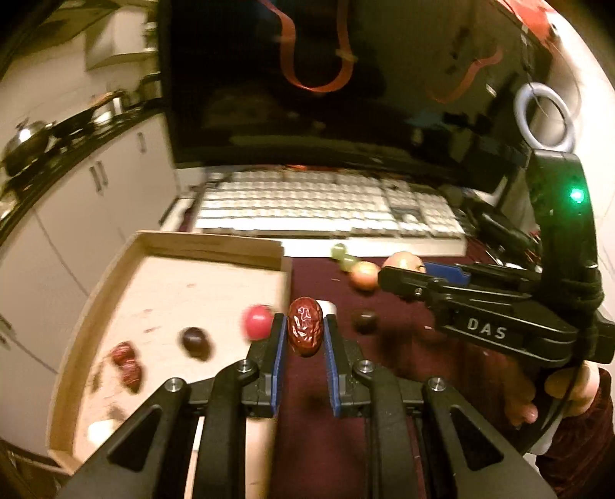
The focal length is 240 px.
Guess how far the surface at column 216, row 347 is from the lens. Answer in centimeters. 20.0 centimeters
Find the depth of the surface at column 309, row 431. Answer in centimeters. 15.9 centimeters
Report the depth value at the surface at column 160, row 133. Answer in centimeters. 114.5 centimeters
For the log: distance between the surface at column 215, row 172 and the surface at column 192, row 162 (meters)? 0.054 meters
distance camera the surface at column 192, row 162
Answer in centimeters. 35.4 centimeters
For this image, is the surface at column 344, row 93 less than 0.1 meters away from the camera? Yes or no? No
